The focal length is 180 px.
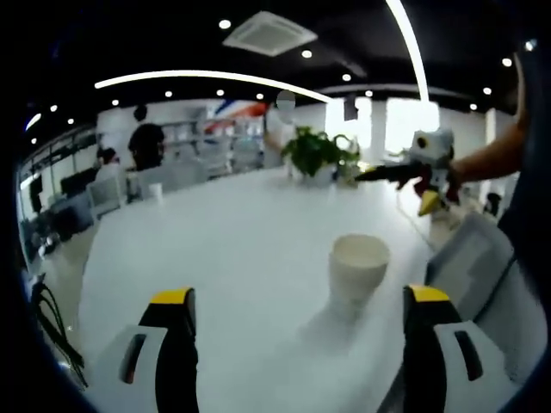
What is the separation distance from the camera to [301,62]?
306.7cm

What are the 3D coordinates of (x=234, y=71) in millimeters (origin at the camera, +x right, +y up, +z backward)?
(-1432, 3317, -3239)

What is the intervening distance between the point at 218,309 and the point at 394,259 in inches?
14.13

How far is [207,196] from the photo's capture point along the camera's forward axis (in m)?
0.79

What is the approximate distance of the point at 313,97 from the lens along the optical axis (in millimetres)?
5135

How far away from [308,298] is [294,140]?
78.2cm

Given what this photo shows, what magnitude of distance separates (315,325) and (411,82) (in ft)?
16.61

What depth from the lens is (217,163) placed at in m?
2.77

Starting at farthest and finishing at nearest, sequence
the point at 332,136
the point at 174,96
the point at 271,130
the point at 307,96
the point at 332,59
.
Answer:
the point at 307,96, the point at 174,96, the point at 332,59, the point at 271,130, the point at 332,136

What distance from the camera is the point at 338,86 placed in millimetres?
4179

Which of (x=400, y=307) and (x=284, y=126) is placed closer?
(x=400, y=307)

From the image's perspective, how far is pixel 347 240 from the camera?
8.79 inches

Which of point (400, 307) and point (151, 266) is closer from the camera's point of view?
point (400, 307)

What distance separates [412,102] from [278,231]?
18.513 feet

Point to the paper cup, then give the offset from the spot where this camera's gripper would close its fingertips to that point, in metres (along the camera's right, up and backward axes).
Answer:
(359, 268), offset (0.071, -0.010, -0.055)

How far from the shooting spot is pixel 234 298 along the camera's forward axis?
0.871ft

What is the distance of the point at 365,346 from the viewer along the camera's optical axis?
0.589 feet

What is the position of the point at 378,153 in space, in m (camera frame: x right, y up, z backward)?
(2.519, 1.755, -4.949)
